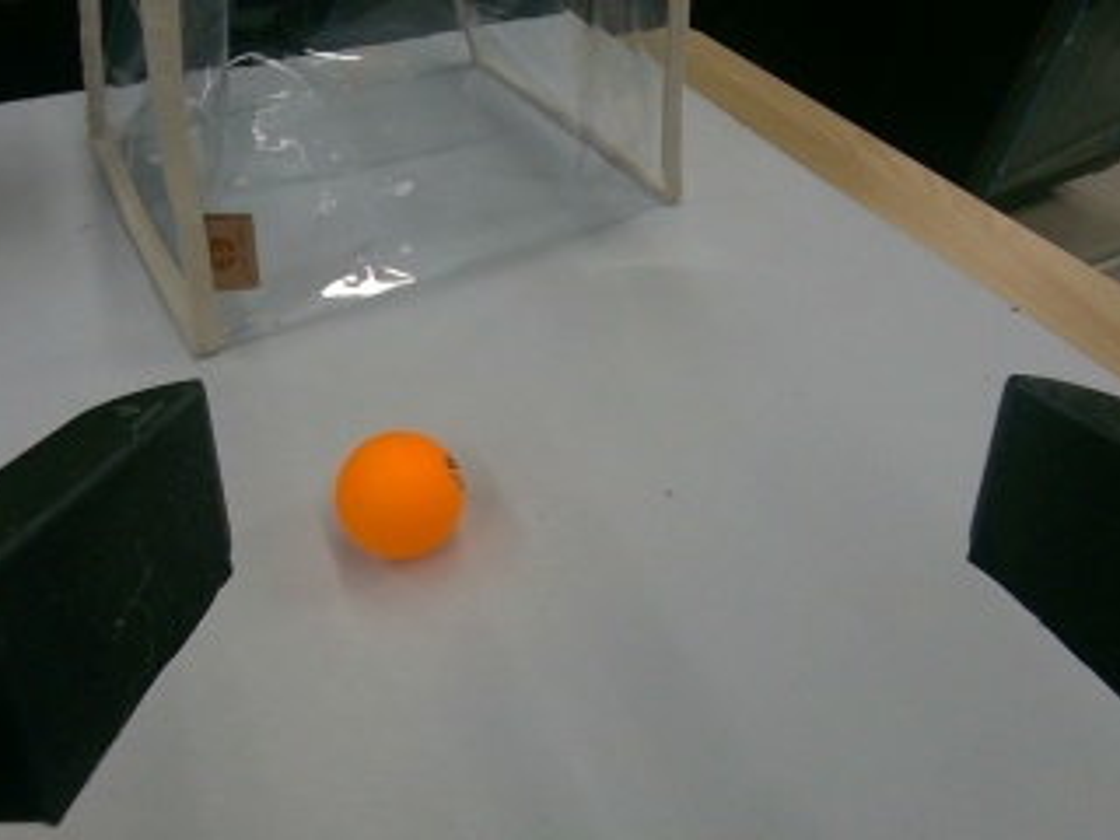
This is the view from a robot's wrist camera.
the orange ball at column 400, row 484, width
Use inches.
It measures about 1.5 in.

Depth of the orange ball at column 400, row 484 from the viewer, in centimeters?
Its depth is about 22.5 cm.

